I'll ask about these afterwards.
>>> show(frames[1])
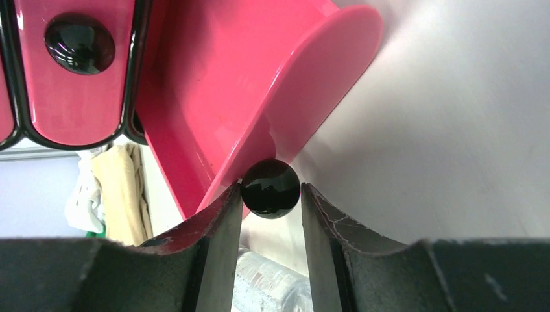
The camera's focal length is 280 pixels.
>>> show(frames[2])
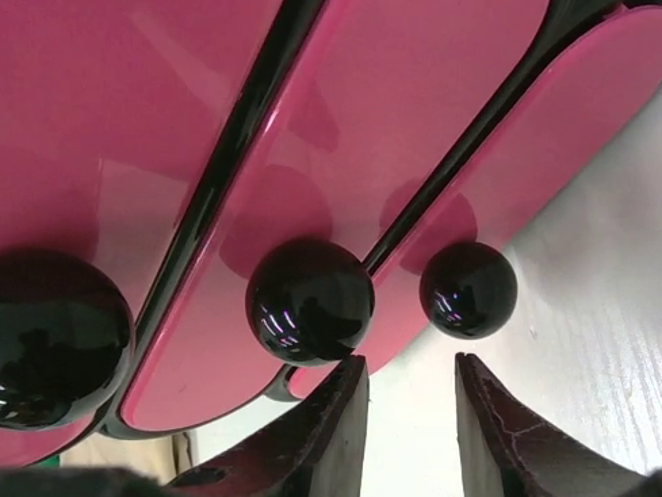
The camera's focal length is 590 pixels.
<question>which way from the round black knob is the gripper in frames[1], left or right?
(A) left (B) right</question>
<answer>B</answer>
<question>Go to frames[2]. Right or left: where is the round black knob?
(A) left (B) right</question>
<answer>A</answer>
